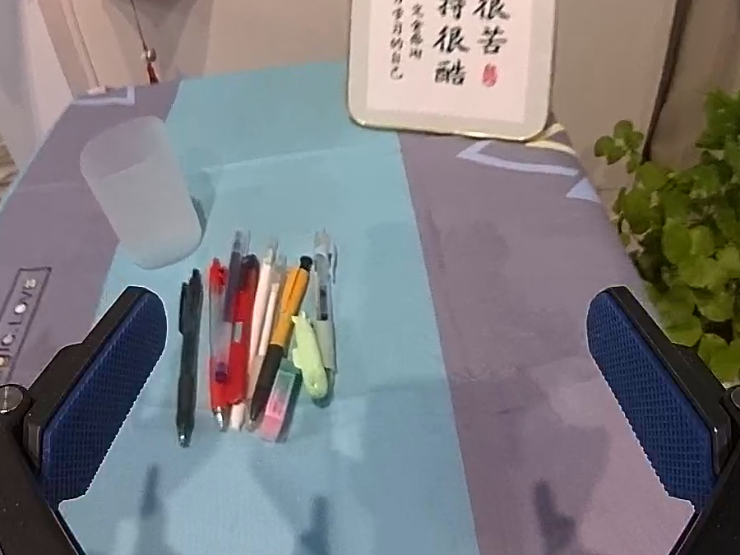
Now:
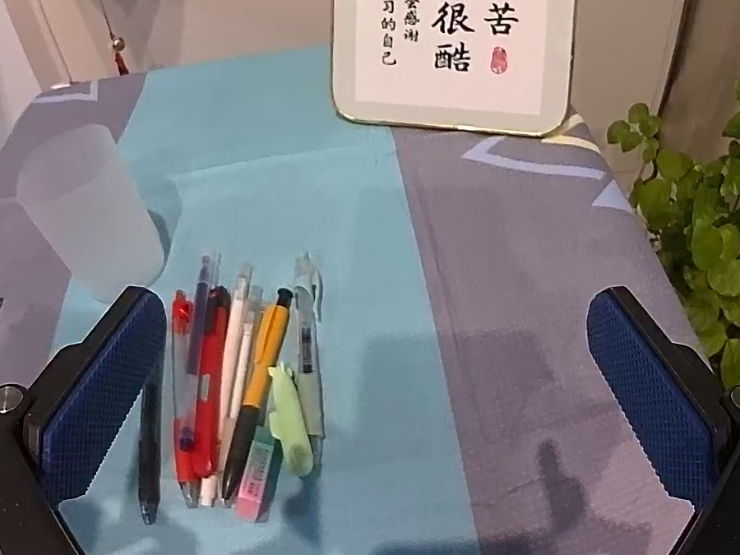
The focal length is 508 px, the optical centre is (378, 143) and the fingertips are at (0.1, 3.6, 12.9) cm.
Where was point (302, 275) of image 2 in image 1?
[320, 245]
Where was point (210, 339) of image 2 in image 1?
[242, 295]
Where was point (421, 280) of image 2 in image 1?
[419, 252]
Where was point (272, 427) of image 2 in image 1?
[295, 359]
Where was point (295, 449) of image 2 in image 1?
[313, 377]
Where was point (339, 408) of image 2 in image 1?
[349, 348]
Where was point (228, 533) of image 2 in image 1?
[252, 452]
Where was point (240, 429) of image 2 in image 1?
[267, 363]
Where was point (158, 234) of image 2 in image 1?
[196, 214]
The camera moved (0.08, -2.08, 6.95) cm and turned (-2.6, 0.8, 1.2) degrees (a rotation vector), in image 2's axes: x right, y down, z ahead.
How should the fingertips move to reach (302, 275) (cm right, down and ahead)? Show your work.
In image 1: (320, 245)
Lens distortion: small
Corrected for the turn = (320, 245) rotated by (2.6, -0.8, -1.2) degrees = (315, 223)
Shift in y = 223 − 275 = -52 px
Pixels from centre = 223 − 143 = 80 px
Depth = (focal length × move down − pixels from centre × move ahead) ÷ shift = (508 × (-2.08) − 80 × 6.95) ÷ (-52) = (-1056.64 − 556) ÷ (-52) = -1612.64 ÷ (-52) = 31.0 cm
Right of the camera ≈ -4.8 cm
Down from the camera ≈ 8.3 cm
From the fingertips = (right, down, depth) − fingertips = (-4.8, 8.3, 31.0) − (0.1, 3.6, 12.9) = (-4.9, 4.7, 18.1) cm
Is that point where the fingertips would close? no
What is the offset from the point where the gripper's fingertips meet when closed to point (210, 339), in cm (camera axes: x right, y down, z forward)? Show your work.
In image 1: (242, 295)
Lens distortion: too large to triangulate
Depth by eye ≈ 26.5 cm
Right of the camera ≈ -9.7 cm
Down from the camera ≈ 11.3 cm
From the fingertips = (right, down, depth) − fingertips = (-9.7, 11.3, 26.5) − (0.1, 3.6, 12.9) = (-9.8, 7.7, 13.6) cm
Is that point where the fingertips would close? no
